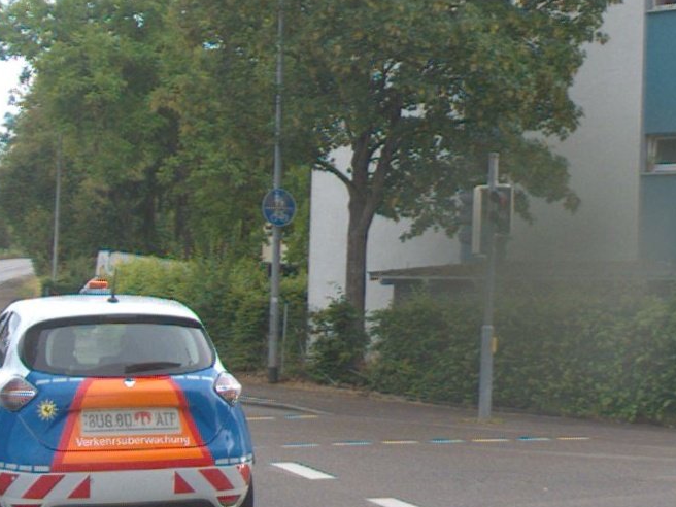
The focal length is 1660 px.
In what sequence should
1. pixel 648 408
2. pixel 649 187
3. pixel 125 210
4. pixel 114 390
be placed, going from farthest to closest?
1. pixel 125 210
2. pixel 649 187
3. pixel 648 408
4. pixel 114 390

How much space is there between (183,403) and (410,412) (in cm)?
1407

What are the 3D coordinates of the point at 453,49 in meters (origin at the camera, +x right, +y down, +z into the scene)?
(1.77, -2.94, 25.25)

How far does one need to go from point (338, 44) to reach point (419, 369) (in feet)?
15.8

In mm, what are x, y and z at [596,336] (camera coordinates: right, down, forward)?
(3679, 1123, 23538)

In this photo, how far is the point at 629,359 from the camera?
2316cm

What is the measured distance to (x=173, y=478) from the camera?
9.79m

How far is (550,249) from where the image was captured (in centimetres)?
3176

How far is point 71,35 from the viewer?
55.4m

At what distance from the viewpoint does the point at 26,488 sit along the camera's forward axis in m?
9.71

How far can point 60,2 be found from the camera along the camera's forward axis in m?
55.5

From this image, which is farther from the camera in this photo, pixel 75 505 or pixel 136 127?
pixel 136 127

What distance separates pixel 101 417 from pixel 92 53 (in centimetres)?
4537

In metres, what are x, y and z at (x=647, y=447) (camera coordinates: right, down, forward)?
(3.64, 2.17, 19.34)

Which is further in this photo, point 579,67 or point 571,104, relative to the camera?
point 571,104

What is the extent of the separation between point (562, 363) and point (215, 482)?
14348 millimetres

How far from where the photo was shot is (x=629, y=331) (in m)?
23.3

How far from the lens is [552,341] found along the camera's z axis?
77.8 ft

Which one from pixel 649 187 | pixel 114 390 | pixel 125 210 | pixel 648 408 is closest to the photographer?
pixel 114 390

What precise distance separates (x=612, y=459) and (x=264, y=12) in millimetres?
14551

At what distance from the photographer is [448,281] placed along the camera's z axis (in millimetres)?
27820

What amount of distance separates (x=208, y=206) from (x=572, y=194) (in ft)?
82.7

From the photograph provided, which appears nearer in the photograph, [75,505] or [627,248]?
[75,505]
